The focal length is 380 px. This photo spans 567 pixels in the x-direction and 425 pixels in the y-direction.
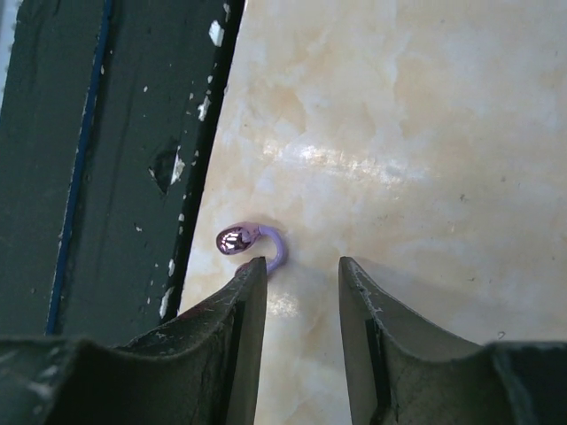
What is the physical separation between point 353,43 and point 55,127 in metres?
0.149

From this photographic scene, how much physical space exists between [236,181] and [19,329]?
142 millimetres

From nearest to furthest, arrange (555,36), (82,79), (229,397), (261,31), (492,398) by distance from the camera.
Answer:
(492,398)
(229,397)
(555,36)
(261,31)
(82,79)

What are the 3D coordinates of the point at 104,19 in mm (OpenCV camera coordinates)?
(-85, -92, 188)

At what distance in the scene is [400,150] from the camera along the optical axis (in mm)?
147

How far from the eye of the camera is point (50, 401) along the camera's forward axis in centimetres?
3.2

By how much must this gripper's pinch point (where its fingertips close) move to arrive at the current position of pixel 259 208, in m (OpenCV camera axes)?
(-0.018, -0.023, 0.019)

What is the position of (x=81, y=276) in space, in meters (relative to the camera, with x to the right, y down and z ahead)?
(-0.100, 0.032, 0.198)

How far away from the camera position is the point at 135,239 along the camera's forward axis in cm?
18.8

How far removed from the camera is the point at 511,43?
5.22 inches

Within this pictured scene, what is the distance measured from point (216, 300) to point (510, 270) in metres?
0.106

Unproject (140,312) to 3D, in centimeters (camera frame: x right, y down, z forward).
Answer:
(-6.8, 4.8, 18.8)

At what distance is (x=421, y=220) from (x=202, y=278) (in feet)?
0.327

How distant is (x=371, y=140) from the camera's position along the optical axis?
151 millimetres

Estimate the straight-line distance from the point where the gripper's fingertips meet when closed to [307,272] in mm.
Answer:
13

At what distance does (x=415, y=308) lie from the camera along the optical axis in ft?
0.478

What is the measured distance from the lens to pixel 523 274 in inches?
5.21

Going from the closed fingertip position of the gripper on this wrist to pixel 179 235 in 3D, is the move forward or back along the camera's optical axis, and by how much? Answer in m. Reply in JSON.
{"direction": "forward", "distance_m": 0.032}

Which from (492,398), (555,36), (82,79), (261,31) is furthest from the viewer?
(82,79)

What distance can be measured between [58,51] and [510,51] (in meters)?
0.203

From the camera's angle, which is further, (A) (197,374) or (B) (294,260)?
(B) (294,260)

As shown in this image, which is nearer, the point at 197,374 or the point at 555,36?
the point at 197,374

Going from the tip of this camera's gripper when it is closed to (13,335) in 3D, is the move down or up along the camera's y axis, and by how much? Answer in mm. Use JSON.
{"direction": "down", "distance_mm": 43}

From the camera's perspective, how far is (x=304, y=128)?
160mm

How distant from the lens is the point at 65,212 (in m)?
0.196

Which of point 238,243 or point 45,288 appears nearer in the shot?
point 238,243

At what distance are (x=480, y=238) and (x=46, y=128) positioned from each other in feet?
0.679
